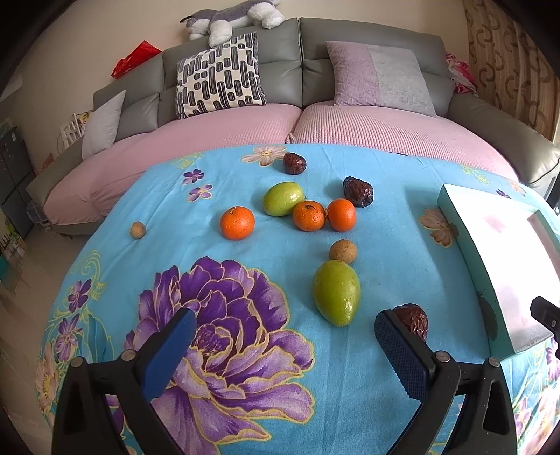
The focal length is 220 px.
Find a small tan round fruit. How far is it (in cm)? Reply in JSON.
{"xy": [343, 250], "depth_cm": 18.8}
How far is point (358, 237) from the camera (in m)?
0.223
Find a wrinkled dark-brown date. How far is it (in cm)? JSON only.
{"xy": [411, 315], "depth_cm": 13.5}
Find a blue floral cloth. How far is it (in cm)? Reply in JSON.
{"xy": [267, 378], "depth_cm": 13.7}
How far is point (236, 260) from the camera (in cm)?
21.3
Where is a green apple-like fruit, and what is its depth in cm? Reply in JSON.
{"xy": [280, 200], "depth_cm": 24.1}
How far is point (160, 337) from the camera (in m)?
0.076
